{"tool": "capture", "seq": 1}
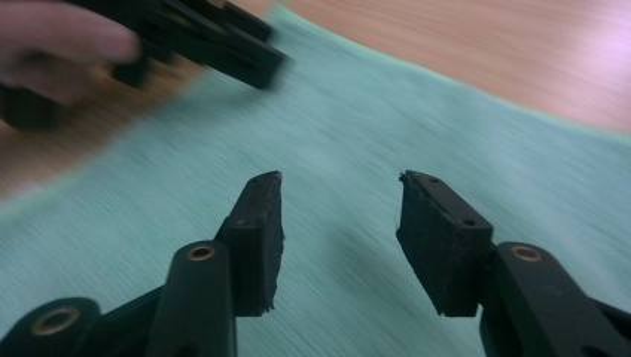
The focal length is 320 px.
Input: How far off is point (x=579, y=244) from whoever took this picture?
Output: 5.3 in.
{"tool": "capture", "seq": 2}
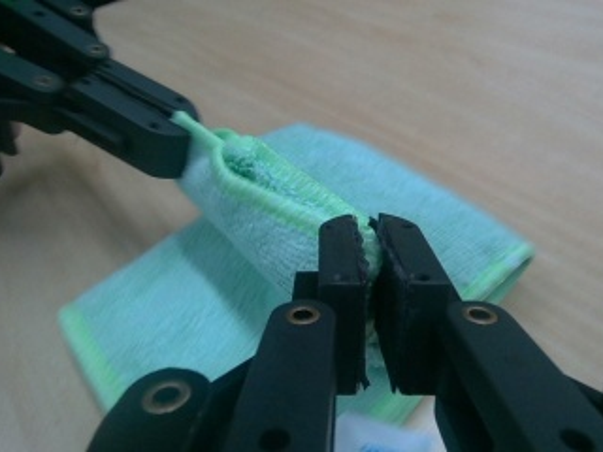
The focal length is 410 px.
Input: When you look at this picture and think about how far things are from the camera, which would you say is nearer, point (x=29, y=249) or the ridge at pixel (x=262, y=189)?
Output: The ridge at pixel (x=262, y=189).
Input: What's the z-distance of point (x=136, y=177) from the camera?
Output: 9.3 in.
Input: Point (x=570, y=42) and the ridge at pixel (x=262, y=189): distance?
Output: 11.1 in.
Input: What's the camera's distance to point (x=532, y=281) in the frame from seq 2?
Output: 6.0 in.
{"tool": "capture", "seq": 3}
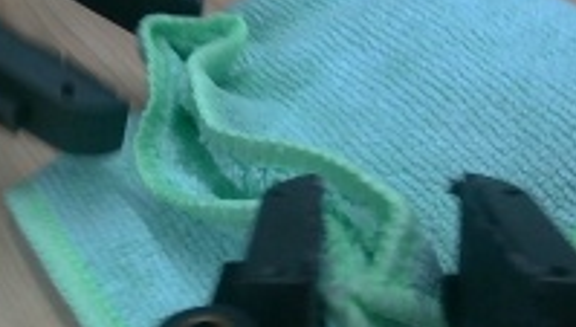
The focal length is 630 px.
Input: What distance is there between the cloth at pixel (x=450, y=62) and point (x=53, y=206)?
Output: 4.0 in.
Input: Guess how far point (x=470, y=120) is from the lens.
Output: 5.1 in.
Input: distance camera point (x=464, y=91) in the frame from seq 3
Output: 5.4 in.
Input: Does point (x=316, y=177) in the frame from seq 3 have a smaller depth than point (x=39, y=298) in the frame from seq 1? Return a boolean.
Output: True
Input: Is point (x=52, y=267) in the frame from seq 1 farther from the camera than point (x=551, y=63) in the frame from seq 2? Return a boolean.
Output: False
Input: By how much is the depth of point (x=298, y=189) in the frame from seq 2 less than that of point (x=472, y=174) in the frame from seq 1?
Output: 1.7 in.
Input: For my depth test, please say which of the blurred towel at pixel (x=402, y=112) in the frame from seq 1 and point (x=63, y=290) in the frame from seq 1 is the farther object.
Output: The blurred towel at pixel (x=402, y=112) in the frame from seq 1.
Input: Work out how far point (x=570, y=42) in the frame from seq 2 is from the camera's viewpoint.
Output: 10.7 in.
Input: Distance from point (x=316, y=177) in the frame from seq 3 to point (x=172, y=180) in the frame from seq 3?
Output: 1.7 in.
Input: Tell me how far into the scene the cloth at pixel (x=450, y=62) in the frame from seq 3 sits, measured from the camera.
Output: 5.7 in.
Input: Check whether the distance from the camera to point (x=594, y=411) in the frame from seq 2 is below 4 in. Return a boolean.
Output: True
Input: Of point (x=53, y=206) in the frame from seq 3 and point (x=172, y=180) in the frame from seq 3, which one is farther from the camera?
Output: Point (x=53, y=206) in the frame from seq 3.
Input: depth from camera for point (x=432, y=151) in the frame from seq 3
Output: 4.8 in.
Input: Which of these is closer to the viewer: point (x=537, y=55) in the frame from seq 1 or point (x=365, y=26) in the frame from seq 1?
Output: Point (x=537, y=55) in the frame from seq 1.
